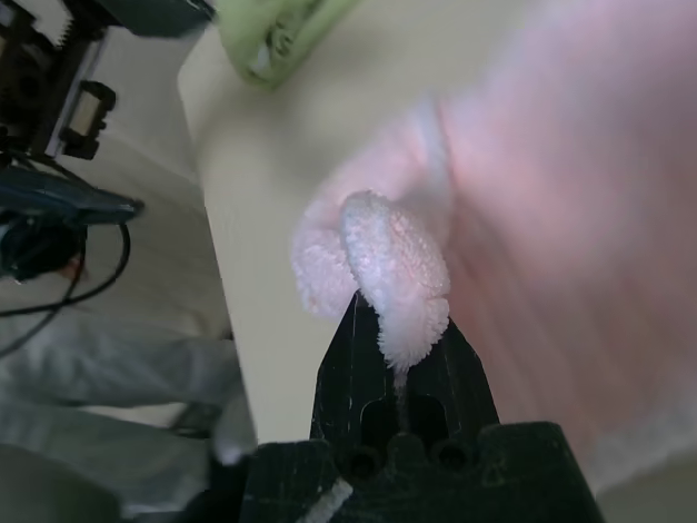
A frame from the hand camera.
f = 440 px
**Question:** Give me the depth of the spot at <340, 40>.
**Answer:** ~33.0 cm

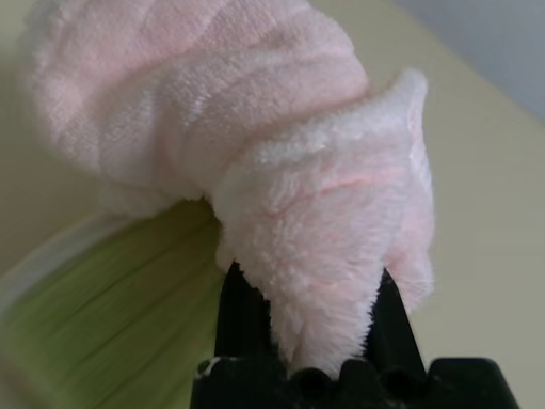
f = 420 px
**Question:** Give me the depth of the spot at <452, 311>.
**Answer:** ~34.2 cm

